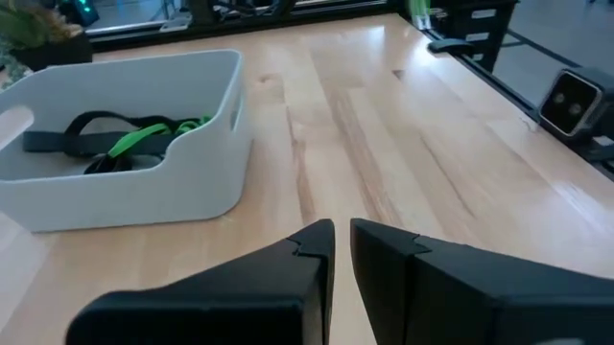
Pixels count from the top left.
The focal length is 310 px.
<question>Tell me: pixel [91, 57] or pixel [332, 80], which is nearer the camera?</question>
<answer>pixel [332, 80]</answer>
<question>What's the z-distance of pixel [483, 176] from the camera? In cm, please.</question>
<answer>24.4</answer>
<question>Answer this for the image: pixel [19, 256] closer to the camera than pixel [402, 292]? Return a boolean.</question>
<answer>false</answer>
